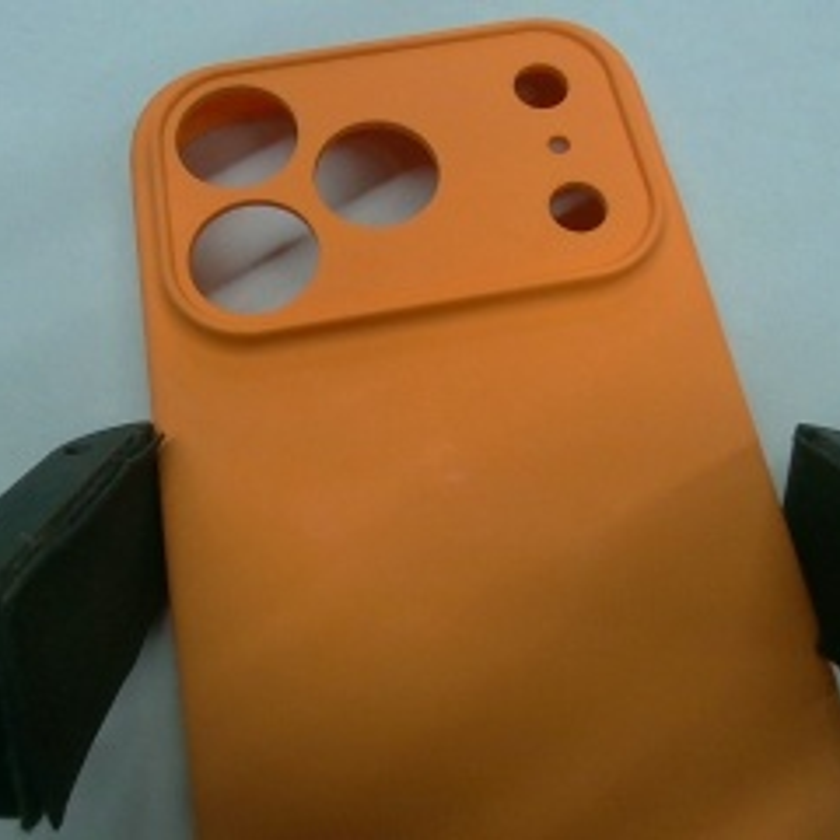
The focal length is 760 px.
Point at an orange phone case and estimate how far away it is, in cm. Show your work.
Position in the image: (495, 607)
Endpoints: (167, 484), (752, 423)
Size in the image = sqrt((752 - 167)**2 + (484 - 423)**2) = 588 px
True size ~ 6.7 cm
Distance from the camera = focal length * true size / size in the image = 760 * 6.7 / 588 = 8.7 cm
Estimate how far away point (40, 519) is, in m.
0.07
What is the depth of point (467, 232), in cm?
9.3
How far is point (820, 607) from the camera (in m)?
0.08
